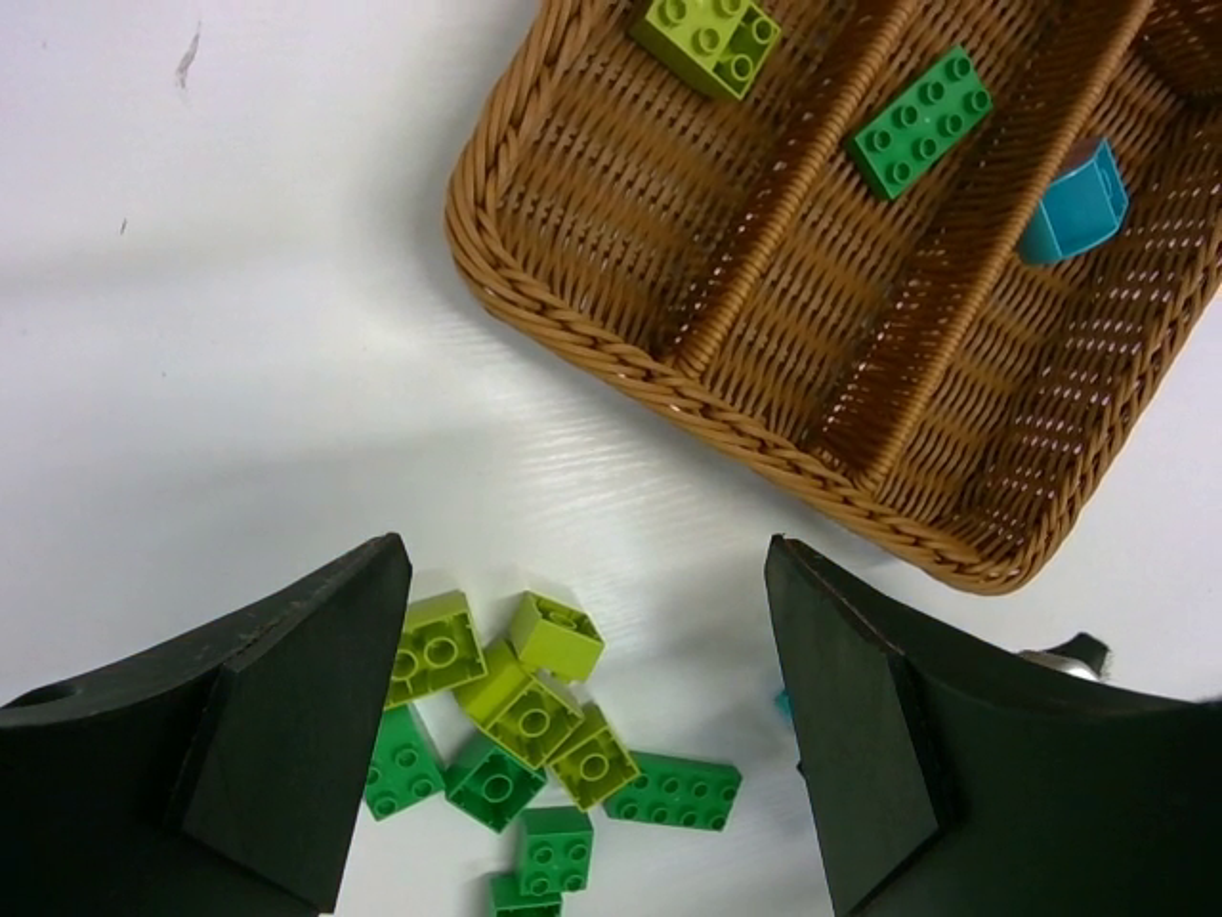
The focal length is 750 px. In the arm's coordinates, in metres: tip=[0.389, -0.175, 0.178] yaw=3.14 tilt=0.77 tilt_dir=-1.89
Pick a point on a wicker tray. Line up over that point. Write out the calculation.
Wicker tray: at (905, 371)
Spot straight below the gripper: (484, 448)
Gap right in the image ≈ 0.165 m
Gap up in the image ≈ 0.029 m
Image right, in the arm's axes = (cos(yaw), sin(yaw)) = (cos(3.14), sin(3.14)) = (-1.000, 0.002)
Image up, in the arm's axes = (-sin(yaw), cos(yaw)) = (-0.002, -1.000)
Move = gap right × image right + gap up × image up = 0.165 × (-1.000, 0.002) + 0.029 × (-0.002, -1.000) = (-0.165, -0.029) m
New position = tip + move = (0.389, -0.175) + (-0.165, -0.029) = (0.224, -0.204) m
Distance to move = √((-0.165)² + (-0.029)²) = 0.168 m
Lined up to begin with (within 0.02 m)? 0.168 ≥ 0.02, so no
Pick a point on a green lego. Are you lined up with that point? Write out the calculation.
Green lego: at (898, 148)
Spot straight below the gripper: (484, 448)
Gap right in the image ≈ 0.175 m
Gap up in the image ≈ 0.123 m
Image right, in the arm's axes = (cos(yaw), sin(yaw)) = (cos(3.14), sin(3.14)) = (-1.000, 0.002)
Image up, in the arm's axes = (-sin(yaw), cos(yaw)) = (-0.002, -1.000)
Move = gap right × image right + gap up × image up = 0.175 × (-1.000, 0.002) + 0.123 × (-0.002, -1.000) = (-0.175, -0.123) m
New position = tip + move = (0.389, -0.175) + (-0.175, -0.123) = (0.214, -0.298) m
Distance to move = √((-0.175)² + (-0.123)²) = 0.214 m
Lined up (within 0.02 m)? 0.214 ≥ 0.02, so no
